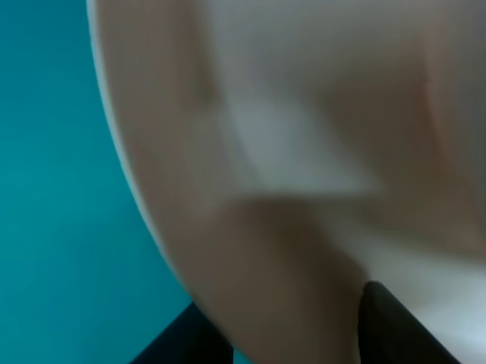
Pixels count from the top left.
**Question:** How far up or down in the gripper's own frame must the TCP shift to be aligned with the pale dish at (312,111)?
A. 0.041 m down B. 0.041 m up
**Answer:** B.

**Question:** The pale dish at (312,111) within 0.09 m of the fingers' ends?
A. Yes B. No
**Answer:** A.

